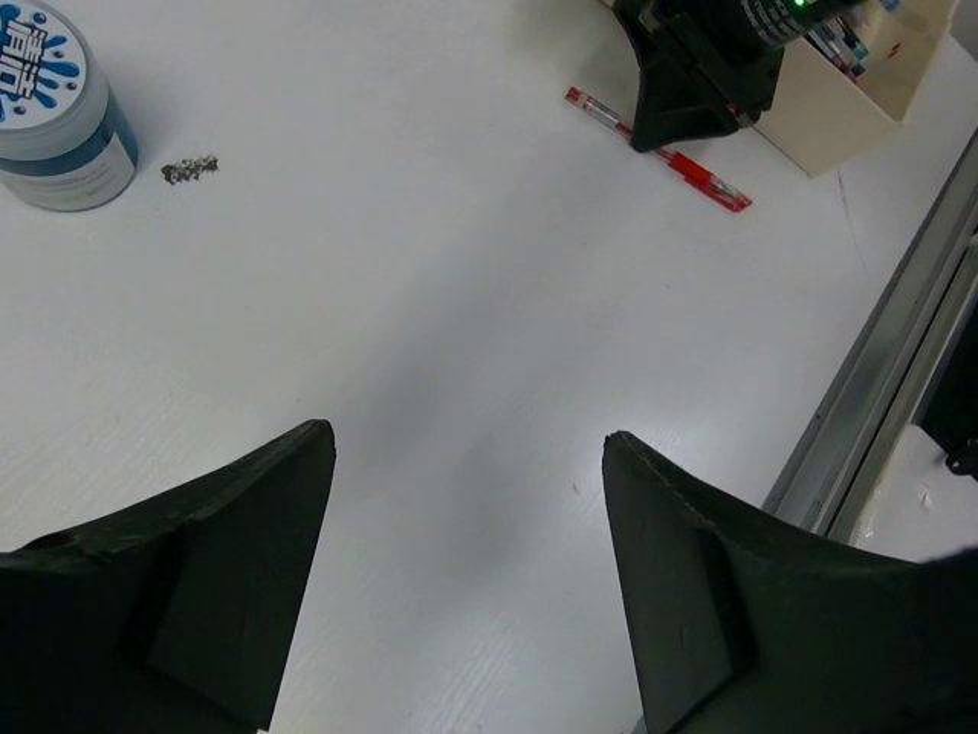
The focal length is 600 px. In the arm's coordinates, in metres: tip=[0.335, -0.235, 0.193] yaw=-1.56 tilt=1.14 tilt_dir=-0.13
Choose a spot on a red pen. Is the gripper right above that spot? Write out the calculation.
Red pen: pixel (694, 175)
Going straight down, the gripper lands at: (381, 478)
Error right in the picture ≈ 0.198 m
Error up in the picture ≈ 0.207 m
Picture right, in the arm's axes = (cos(yaw), sin(yaw)) = (cos(-1.56), sin(-1.56)) = (0.011, -1.000)
Picture up, in the arm's axes = (-sin(yaw), cos(yaw)) = (1.000, 0.011)
Move = error right × picture right + error up × picture up = 0.198 × (0.011, -1.000) + 0.207 × (1.000, 0.011) = (0.209, -0.196) m
Goal = tip + move = (0.335, -0.235) + (0.209, -0.196) = (0.544, -0.431) m
Length of the move = √(0.209² + (-0.196)²) = 0.287 m
Lined up (within 0.02 m)? 0.287 ≥ 0.02, so no
